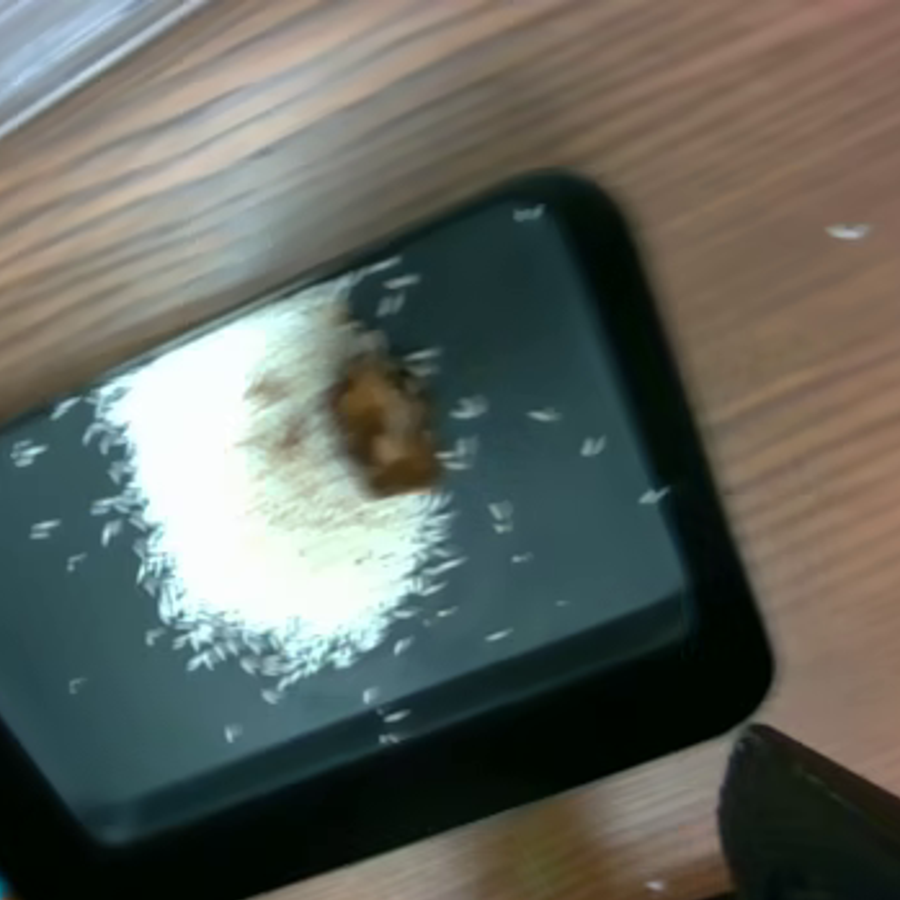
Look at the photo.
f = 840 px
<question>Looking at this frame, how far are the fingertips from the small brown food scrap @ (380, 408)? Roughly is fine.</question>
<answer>16 centimetres</answer>
